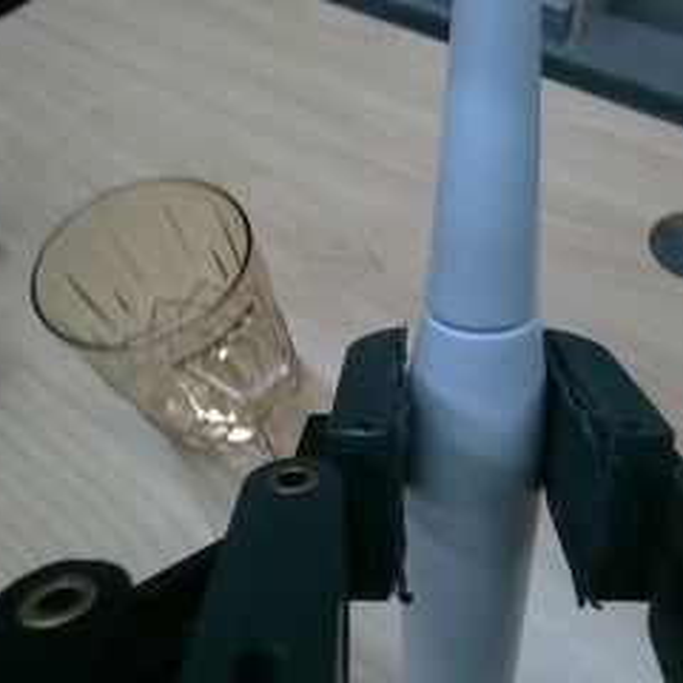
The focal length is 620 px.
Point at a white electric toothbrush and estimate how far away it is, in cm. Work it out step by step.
Position in the image: (476, 371)
Edges: (417, 339), (542, 343)
Size in the image = √((542 − 417)² + (343 − 339)²) = 125 px
Actual size ≈ 1.8 cm
Depth = focal length × actual size / size in the image = 620 × 1.8 / 125 = 8.9 cm
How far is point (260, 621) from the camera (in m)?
0.050
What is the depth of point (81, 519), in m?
0.269
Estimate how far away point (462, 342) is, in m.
0.084
